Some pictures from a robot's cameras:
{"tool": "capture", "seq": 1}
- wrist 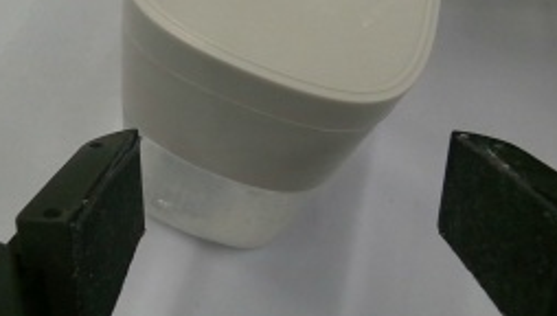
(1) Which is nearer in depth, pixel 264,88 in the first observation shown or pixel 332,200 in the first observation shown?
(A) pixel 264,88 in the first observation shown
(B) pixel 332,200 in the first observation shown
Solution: A
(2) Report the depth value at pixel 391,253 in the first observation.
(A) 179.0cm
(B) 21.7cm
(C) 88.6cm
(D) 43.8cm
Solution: B
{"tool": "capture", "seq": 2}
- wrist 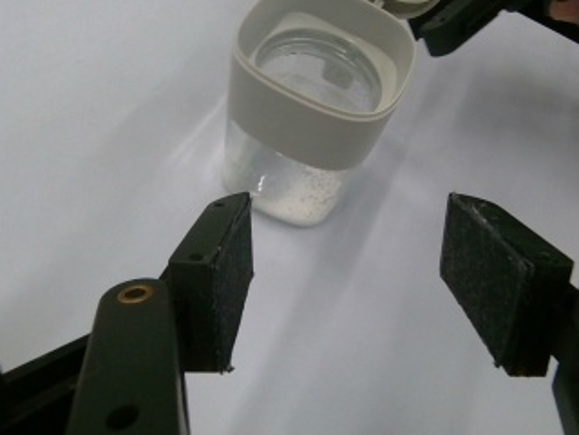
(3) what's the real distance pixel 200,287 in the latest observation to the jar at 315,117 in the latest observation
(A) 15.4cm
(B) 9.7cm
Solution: B
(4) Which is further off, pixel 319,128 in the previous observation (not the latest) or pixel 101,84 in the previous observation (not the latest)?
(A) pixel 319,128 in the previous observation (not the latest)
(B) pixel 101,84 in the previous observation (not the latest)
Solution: B
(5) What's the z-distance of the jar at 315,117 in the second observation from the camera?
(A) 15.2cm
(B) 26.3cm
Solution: A
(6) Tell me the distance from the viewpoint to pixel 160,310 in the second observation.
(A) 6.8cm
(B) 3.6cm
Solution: A
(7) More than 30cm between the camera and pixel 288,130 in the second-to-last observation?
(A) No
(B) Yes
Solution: A
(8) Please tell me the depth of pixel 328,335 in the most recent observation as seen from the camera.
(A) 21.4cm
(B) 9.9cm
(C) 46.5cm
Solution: A
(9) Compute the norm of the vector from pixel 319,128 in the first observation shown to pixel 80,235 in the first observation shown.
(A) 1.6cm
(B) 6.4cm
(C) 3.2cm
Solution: B
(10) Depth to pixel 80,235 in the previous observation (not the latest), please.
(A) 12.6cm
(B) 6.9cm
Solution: B
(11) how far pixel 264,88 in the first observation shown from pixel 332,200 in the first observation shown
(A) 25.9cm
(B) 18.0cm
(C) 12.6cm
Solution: C
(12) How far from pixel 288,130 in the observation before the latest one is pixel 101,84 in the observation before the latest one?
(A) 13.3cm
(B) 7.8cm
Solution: A
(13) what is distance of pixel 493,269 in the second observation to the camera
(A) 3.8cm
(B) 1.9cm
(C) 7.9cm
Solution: C
